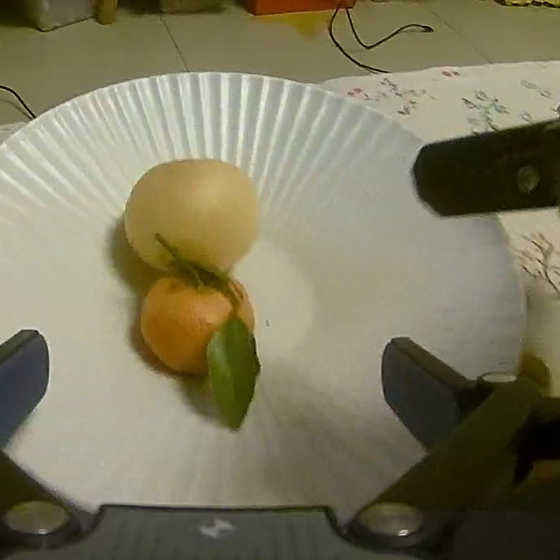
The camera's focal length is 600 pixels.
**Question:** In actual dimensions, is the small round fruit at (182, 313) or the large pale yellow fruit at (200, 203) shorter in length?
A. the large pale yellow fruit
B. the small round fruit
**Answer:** B.

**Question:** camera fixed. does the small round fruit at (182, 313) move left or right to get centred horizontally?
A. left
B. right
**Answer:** B.

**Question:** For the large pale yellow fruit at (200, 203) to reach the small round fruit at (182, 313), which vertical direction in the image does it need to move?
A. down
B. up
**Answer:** A.

